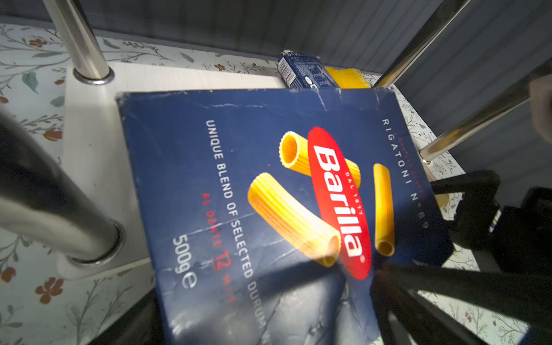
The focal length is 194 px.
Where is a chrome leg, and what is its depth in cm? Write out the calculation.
Position in the image: (81, 38)
Edge pixels: (65, 46), (92, 33)
Span in pixels = √((92 − 65)² + (46 − 33)²) = 30 px
Actual span ≈ 2.4 cm
Depth = focal length × actual span / span in pixels = 194 × 2.4 / 30 = 15.5 cm
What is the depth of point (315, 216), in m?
0.100
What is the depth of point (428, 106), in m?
0.636
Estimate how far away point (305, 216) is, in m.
0.097
